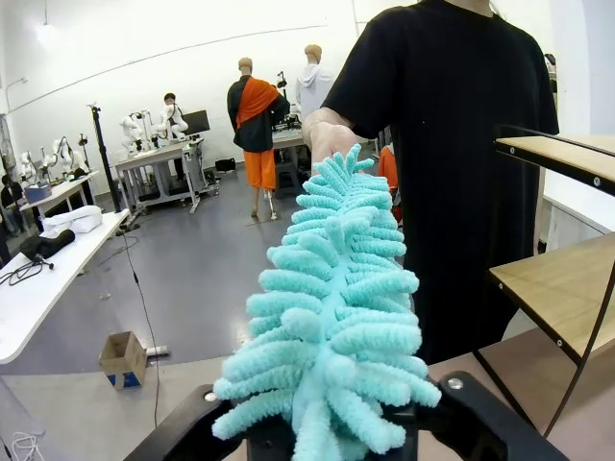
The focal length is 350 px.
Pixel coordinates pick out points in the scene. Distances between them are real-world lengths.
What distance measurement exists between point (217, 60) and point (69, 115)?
8.926ft

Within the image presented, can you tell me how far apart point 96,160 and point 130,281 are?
140.86 inches

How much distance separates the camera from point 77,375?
5.580 feet

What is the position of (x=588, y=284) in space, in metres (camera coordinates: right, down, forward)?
(0.373, 0.065, 0.353)

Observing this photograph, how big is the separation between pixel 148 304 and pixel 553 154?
2.613 meters

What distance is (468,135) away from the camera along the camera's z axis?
56.8cm

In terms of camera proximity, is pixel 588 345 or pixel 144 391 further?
pixel 144 391

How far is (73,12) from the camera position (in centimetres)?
399.8

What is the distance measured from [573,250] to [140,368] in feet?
6.462

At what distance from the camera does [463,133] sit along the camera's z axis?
0.568m

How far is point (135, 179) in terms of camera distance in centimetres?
434.0

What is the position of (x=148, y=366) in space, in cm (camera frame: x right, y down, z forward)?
(-92.1, 75.5, 176.6)

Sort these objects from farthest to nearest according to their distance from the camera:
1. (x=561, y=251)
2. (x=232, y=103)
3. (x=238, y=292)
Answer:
(x=232, y=103), (x=238, y=292), (x=561, y=251)

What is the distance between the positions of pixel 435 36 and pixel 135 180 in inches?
182.16

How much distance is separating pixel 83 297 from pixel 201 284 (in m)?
1.168

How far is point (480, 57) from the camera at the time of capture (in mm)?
530

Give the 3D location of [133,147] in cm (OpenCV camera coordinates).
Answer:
(-228.0, -114.9, 404.4)

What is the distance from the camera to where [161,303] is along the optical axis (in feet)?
7.828

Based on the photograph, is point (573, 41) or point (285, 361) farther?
point (573, 41)

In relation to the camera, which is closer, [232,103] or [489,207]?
[489,207]

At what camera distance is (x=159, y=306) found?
7.735 ft

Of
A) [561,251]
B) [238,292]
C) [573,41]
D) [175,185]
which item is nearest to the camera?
[561,251]

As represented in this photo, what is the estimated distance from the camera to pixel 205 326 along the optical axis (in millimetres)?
2092
